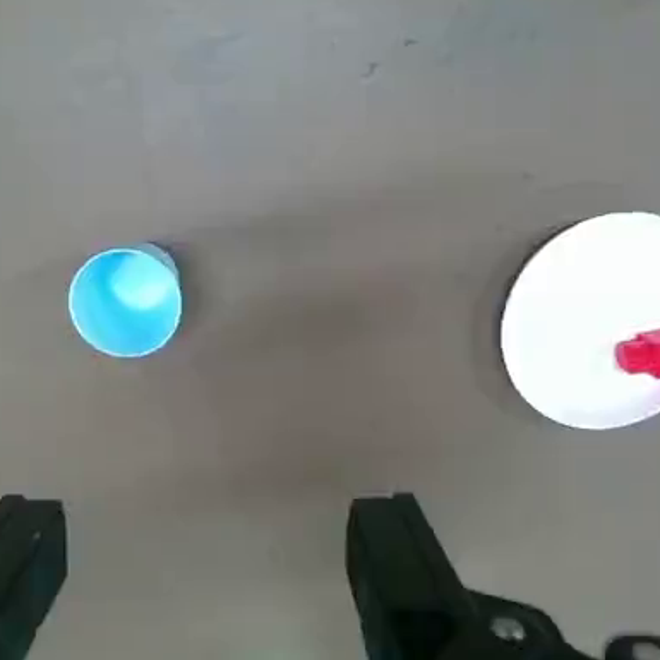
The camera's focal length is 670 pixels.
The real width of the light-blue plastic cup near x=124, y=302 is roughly 8.6 cm.
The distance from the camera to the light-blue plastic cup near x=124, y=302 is 52.6 cm.
